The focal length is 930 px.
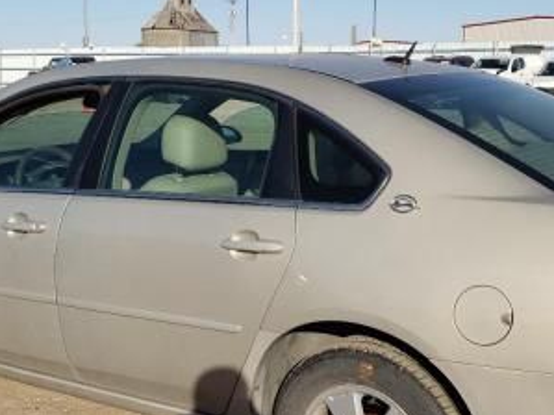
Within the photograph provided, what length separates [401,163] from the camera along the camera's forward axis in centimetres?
283

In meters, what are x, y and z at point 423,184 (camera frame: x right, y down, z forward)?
(0.43, -0.07, 2.76)

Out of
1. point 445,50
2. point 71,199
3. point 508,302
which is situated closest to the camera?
point 508,302

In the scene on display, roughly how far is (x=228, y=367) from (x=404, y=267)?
77 cm

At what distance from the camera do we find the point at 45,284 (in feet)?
11.6

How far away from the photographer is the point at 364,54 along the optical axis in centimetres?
395

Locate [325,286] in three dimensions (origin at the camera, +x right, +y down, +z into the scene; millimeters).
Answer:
(146, 239, 2820)

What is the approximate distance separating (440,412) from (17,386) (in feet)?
8.42

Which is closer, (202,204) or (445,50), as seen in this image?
(202,204)

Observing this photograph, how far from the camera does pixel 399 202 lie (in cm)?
277

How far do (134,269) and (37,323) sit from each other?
0.57m

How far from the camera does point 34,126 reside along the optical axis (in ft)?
12.9

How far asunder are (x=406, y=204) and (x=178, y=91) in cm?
112

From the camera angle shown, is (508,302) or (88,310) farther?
(88,310)

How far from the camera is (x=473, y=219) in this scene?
2629 millimetres

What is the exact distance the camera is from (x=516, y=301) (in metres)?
2.49

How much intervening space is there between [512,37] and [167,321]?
227 feet

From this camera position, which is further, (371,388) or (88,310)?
(88,310)

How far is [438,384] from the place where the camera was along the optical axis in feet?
8.76

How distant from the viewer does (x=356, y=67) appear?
3.45 meters

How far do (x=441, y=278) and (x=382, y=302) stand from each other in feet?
0.64

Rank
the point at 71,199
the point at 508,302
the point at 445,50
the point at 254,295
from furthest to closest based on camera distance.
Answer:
the point at 445,50
the point at 71,199
the point at 254,295
the point at 508,302

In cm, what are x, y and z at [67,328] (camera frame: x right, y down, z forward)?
(-78, 45, 349)
